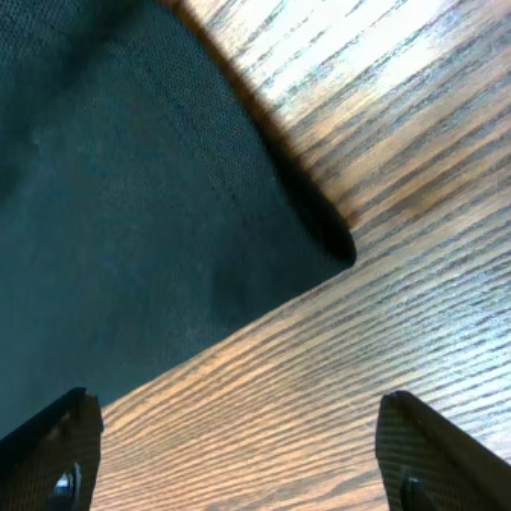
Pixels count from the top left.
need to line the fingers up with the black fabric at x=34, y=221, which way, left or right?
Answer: left
